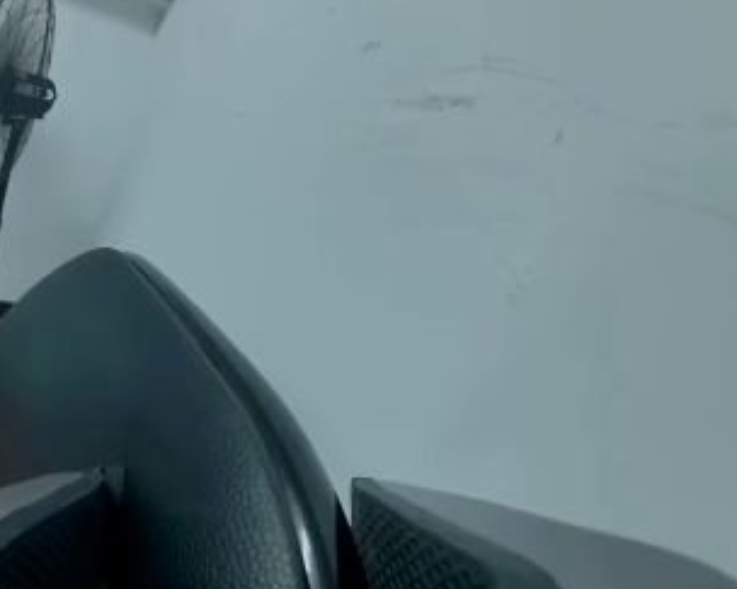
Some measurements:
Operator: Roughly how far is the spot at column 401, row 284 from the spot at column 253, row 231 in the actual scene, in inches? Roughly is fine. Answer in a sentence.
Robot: Measured point to point, the spot at column 401, row 284 and the spot at column 253, row 231 are 10 inches apart.
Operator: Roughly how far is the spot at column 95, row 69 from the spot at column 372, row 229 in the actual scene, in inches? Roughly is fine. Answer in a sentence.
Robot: Measured point to point, the spot at column 95, row 69 and the spot at column 372, row 229 are 69 inches apart.
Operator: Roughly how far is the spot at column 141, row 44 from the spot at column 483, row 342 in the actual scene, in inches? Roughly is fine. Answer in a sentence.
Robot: Measured point to point, the spot at column 141, row 44 and the spot at column 483, row 342 are 77 inches apart.
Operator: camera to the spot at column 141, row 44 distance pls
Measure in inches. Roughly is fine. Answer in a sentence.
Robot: The distance from the camera to the spot at column 141, row 44 comes out to 52 inches.
